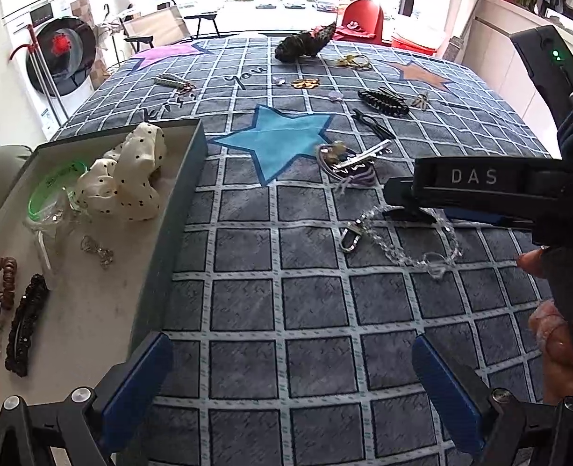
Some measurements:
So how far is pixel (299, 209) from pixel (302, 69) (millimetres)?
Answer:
roughly 280 mm
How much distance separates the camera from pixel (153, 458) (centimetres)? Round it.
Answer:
roughly 11 cm
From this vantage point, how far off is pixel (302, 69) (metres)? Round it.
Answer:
roughly 0.38 m
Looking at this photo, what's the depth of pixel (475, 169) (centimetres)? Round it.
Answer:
roughly 10 cm
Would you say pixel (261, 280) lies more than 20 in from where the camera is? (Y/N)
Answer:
N
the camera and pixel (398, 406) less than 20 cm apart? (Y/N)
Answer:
Y
